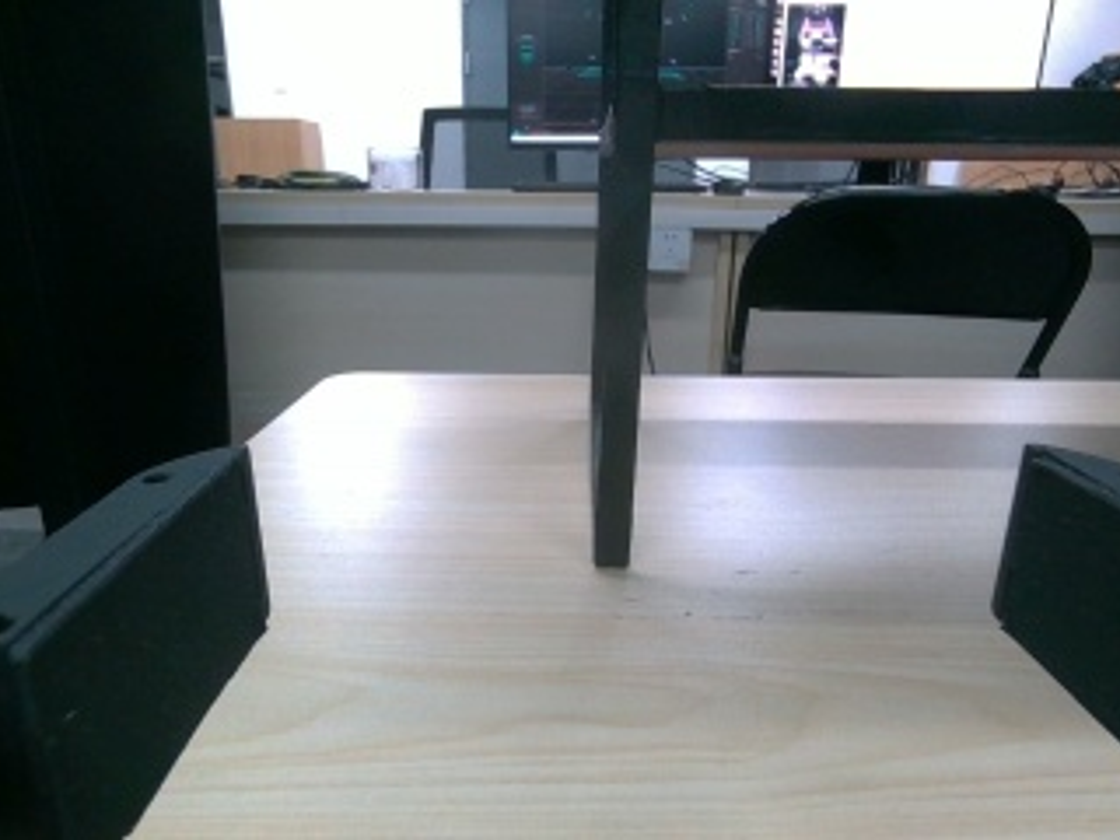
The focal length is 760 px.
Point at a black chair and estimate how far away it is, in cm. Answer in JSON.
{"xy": [908, 278], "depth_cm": 96.8}
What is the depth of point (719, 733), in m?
0.191
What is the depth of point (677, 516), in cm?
30.8
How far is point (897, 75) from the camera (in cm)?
164.8
